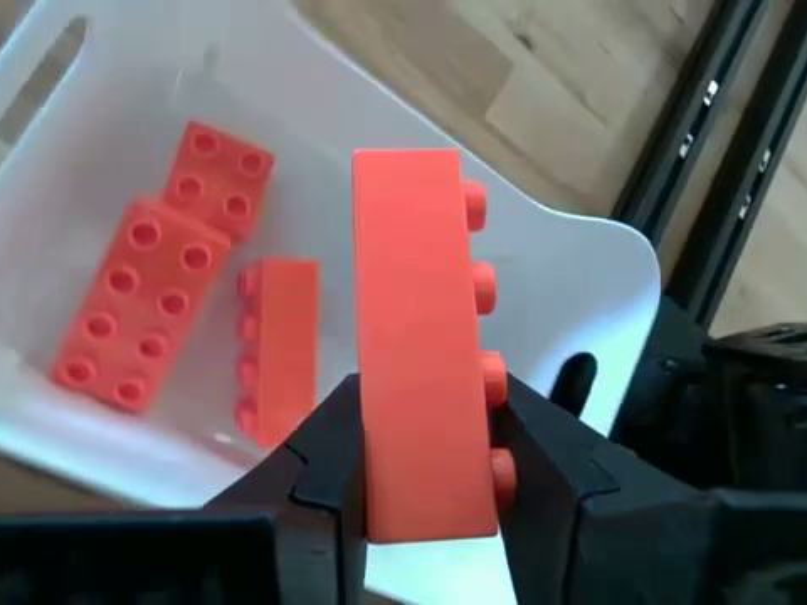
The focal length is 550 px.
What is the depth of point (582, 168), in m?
0.281
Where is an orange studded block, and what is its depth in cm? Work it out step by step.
Location: (168, 251)
Edges: (98, 397), (185, 215)
Size in pixels = √((185 - 98)² + (397 - 215)²) = 202 px
Real size ≈ 6.3 cm
Distance = focal length × real size / size in pixels = 550 × 6.3 / 202 = 17.2 cm
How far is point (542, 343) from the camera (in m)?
0.239
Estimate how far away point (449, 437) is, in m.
0.083
